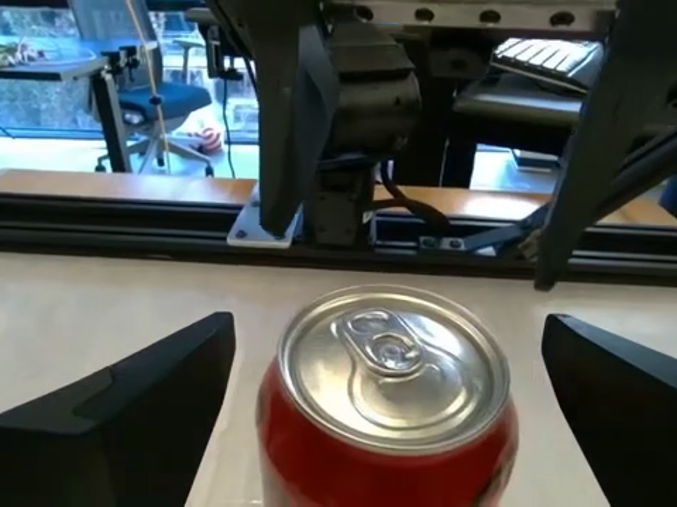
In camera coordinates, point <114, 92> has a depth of 177.6 centimetres.
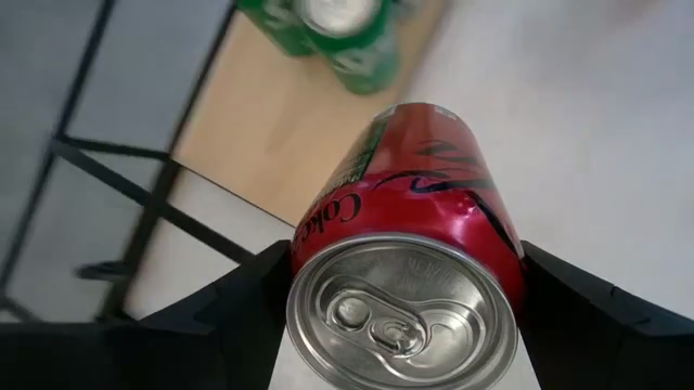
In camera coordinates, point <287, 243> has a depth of 10.4 centimetres.
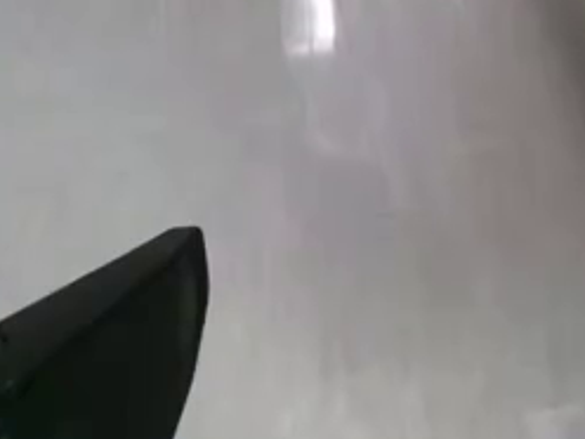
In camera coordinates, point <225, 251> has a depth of 31.8 centimetres.
